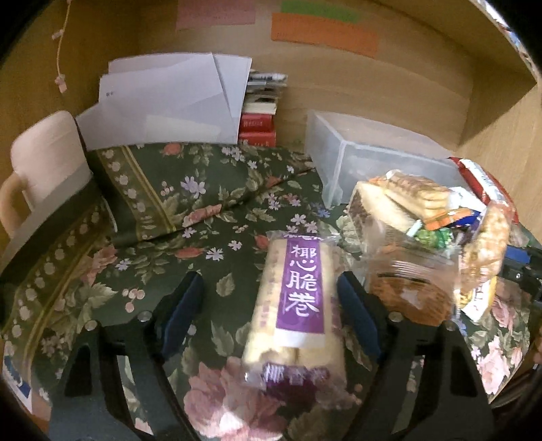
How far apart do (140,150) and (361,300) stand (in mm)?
237

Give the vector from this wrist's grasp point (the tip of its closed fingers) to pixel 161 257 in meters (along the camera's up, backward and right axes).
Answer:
(0.006, -0.011, -0.083)

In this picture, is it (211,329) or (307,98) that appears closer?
(211,329)

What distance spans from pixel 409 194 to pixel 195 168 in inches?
8.25

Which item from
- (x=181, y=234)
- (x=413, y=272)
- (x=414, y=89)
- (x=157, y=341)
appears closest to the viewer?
(x=157, y=341)

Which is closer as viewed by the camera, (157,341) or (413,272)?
(157,341)

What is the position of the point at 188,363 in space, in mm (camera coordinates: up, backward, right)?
(-76, -85, -44)

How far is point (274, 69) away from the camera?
301mm

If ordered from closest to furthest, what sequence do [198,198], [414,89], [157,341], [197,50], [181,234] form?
1. [157,341]
2. [181,234]
3. [198,198]
4. [197,50]
5. [414,89]

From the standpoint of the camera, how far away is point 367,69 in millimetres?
291

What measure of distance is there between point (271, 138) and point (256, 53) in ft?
0.569

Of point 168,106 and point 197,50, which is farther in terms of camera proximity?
point 197,50

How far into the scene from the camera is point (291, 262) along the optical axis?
120mm

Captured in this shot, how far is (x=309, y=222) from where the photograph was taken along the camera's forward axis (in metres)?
0.201

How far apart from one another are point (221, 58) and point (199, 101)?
0.208 ft

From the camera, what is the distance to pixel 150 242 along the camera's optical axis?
16.0 cm

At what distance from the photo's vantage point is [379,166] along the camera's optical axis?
0.190 metres

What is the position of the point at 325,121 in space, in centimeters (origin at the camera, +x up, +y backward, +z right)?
(11.9, -22.7, 6.6)

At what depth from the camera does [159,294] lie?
0.362ft

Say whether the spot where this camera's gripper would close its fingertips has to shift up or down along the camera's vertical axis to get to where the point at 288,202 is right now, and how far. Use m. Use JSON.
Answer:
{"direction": "up", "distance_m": 0.054}

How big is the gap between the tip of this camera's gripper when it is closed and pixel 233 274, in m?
0.026

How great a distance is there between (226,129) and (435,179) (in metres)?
0.286

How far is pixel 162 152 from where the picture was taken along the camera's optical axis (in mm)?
195

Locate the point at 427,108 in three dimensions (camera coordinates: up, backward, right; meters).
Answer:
(0.255, -0.323, 0.357)

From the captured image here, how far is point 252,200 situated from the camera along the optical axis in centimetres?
22.3

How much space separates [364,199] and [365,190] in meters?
0.014

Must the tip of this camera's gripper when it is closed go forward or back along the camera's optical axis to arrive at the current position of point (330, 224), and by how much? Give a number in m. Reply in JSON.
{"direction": "forward", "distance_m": 0.070}
